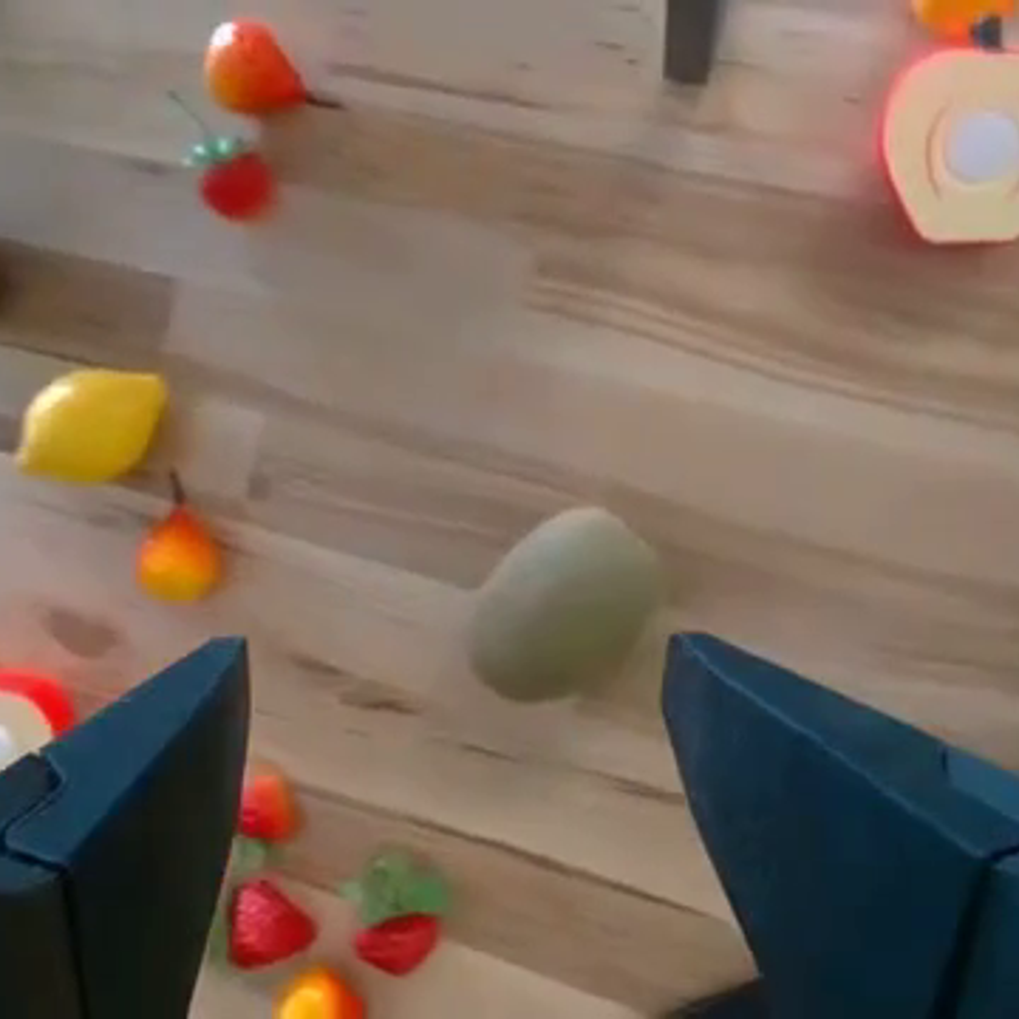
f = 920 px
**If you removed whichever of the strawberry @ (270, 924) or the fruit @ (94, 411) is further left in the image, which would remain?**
the strawberry

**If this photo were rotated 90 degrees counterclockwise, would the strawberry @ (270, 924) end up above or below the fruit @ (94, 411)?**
above

